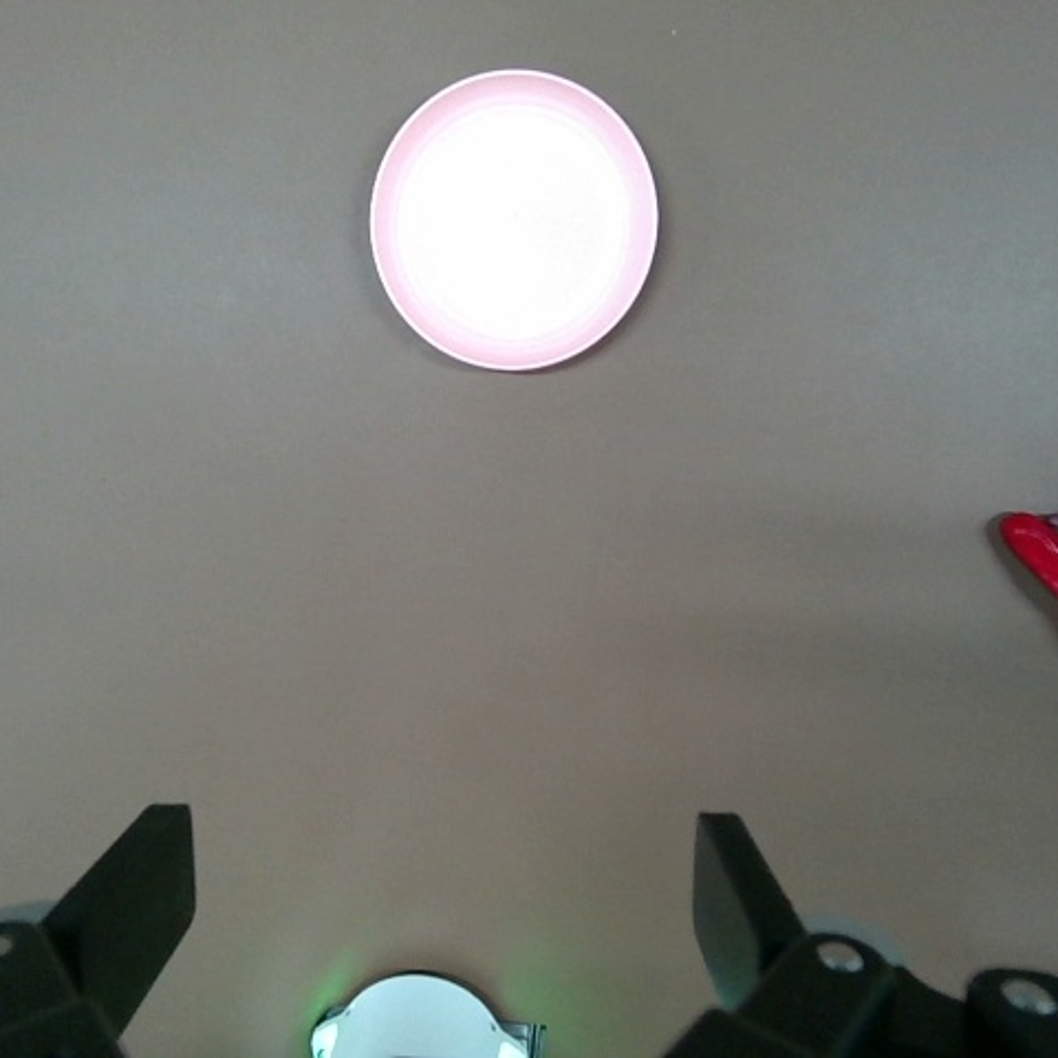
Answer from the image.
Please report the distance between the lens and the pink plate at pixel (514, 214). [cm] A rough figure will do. 61 centimetres.
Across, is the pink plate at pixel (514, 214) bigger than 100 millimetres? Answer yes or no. Yes.
